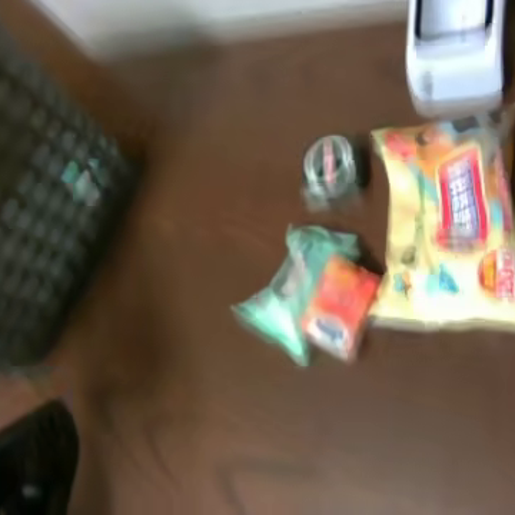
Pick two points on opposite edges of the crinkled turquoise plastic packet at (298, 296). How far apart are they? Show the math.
Real span ≈ 12.4 cm
Edge pixels: (268, 339), (342, 234)
Apparent span = √((342 - 268)² + (339 - 234)²) = 128 px
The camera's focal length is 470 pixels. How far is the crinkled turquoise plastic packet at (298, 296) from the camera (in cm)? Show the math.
Distance from the camera = focal length · real span / apparent span = 470 · 12.4 / 128 = 45.5 cm
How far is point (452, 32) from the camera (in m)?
0.427
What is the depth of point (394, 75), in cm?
52.2
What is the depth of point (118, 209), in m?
0.647
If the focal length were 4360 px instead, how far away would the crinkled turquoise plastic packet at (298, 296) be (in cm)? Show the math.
Distance from the camera = focal length · real span / apparent span = 4360 · 12.4 / 128 = 422.4 cm
